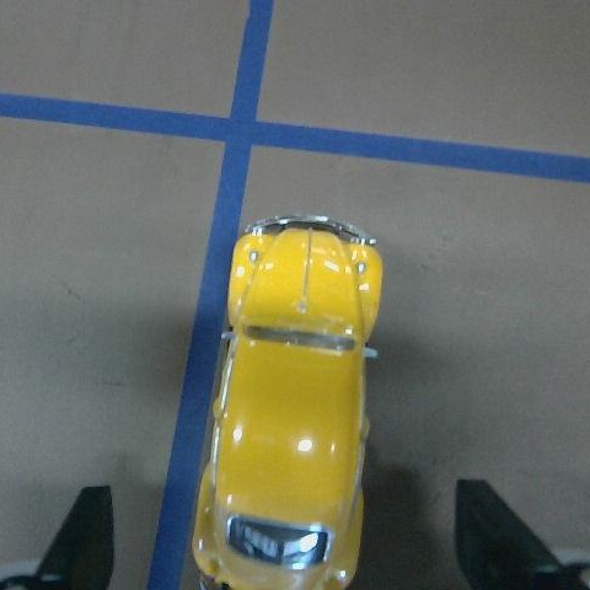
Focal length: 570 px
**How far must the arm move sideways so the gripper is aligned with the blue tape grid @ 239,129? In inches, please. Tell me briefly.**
For the blue tape grid @ 239,129: 0.5 inches to the left.

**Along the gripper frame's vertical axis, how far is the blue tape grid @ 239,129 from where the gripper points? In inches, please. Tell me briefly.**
You'd move 4.5 inches up.

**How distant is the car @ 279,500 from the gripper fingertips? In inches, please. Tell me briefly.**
That's about 0.9 inches.

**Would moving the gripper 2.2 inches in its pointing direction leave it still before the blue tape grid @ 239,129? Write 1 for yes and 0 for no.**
1

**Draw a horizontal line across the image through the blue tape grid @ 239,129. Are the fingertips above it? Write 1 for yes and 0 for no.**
0.

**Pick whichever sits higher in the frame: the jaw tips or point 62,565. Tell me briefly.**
In the frame, the jaw tips appear higher than point 62,565.

